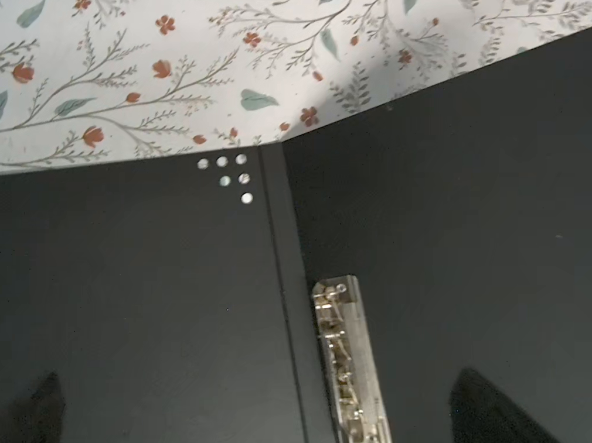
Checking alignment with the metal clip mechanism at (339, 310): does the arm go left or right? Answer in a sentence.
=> To line up with the metal clip mechanism at (339, 310), the gripper must shift right.
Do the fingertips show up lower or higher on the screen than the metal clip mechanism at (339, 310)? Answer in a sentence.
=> The fingertips are lower in the picture.
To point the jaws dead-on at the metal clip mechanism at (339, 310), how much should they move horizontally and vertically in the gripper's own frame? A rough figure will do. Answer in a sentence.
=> The in-plane displacement from the gripper axis to the metal clip mechanism at (339, 310) amounts to 2 in to the right and 5 in down.
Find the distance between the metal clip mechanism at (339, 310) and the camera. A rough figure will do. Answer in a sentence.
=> Measured from the camera, the metal clip mechanism at (339, 310) is 11 in away.
